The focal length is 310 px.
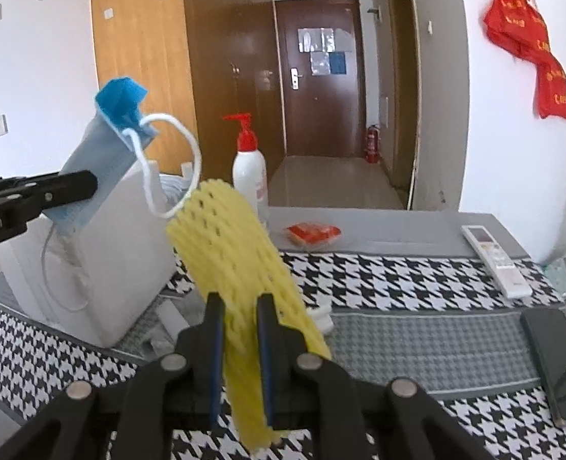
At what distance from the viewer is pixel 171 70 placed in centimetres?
130.0

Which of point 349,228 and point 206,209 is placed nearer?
point 206,209

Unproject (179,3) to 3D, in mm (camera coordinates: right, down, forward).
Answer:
(-453, -1080, 1132)

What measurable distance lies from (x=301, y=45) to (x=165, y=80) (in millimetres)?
2589

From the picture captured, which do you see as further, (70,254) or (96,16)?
(96,16)

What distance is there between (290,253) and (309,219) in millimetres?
116

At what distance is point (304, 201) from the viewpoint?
2597 mm

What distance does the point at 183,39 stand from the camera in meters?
1.220

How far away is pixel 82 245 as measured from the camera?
9.22 inches

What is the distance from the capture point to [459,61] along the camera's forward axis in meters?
1.081

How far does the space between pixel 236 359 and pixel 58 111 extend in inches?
62.35

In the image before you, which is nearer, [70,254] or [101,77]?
[70,254]

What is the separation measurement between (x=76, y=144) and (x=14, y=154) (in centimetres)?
39.7

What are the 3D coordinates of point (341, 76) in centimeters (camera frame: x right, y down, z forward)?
(75.9, -182.3, 339.2)

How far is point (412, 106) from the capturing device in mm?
2419

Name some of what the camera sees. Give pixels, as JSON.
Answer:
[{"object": "yellow foam net sleeve", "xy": [239, 277]}]

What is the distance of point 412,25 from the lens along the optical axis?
81.45 inches

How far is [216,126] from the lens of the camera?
5.508 feet
